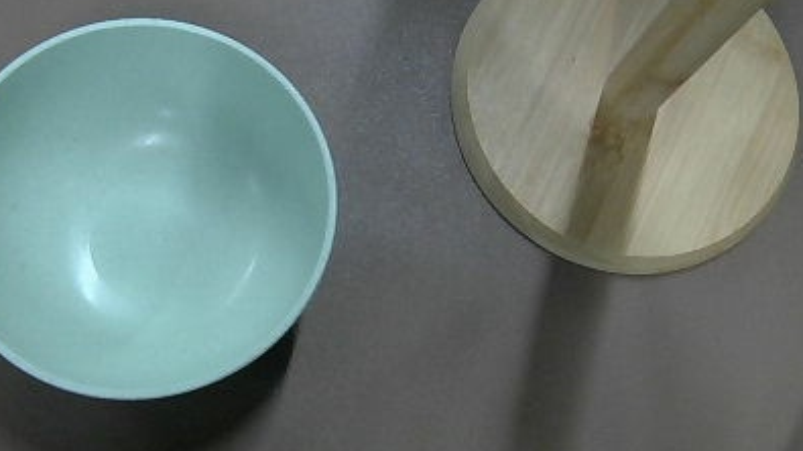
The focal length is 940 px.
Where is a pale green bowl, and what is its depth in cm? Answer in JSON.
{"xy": [137, 177], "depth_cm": 36.9}
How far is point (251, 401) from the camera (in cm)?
36.2
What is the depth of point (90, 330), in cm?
34.7
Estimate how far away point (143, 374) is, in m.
0.329
